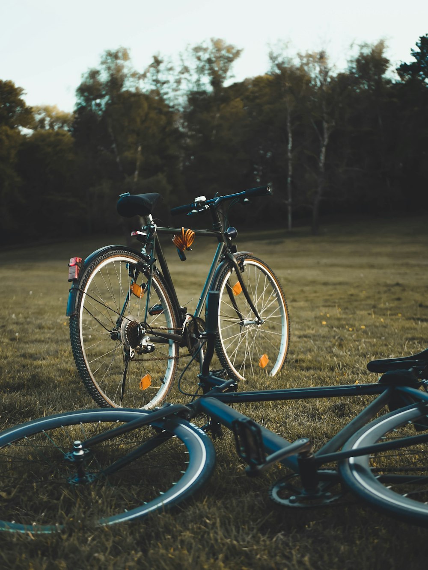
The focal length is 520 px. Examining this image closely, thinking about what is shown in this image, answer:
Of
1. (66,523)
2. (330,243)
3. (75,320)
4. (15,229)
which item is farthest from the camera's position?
(15,229)

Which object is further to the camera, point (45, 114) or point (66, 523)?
point (45, 114)

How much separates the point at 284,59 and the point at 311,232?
39.0ft

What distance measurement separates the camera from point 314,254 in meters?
27.4

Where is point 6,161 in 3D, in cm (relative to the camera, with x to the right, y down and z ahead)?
(-1796, -1067, 4500)

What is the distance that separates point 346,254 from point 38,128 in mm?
43620

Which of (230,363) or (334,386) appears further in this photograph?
(230,363)

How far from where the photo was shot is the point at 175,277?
15.6 m

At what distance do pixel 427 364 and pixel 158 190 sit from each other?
35.4 meters

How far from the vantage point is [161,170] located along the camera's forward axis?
140 feet

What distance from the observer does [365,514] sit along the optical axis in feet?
6.08

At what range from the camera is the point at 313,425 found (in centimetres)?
285

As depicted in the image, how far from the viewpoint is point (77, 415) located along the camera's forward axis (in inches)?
86.9

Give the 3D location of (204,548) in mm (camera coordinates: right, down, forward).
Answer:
(-31, 856, 1687)

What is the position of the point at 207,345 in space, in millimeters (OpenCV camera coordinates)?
(-31, 306, 2635)

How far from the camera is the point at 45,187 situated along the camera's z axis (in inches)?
2012

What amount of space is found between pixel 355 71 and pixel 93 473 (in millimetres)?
39564

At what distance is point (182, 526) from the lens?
179 cm

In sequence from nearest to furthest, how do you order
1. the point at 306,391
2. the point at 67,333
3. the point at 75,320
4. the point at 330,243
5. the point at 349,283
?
the point at 306,391
the point at 75,320
the point at 67,333
the point at 349,283
the point at 330,243

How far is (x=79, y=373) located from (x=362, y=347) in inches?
122

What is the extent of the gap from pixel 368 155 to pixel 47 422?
45.6 metres

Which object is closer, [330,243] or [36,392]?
[36,392]

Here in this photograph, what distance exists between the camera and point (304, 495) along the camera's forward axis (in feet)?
5.93
